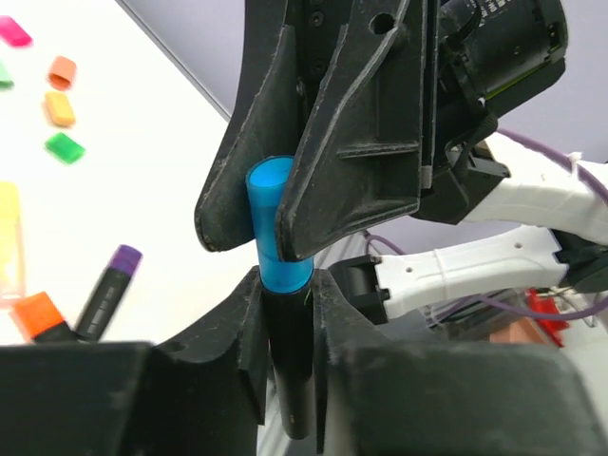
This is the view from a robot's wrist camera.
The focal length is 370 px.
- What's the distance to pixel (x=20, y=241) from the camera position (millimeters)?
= 334
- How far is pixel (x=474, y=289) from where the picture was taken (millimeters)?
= 410
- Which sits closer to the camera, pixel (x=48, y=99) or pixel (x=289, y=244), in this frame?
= pixel (x=289, y=244)
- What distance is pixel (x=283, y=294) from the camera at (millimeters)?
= 109
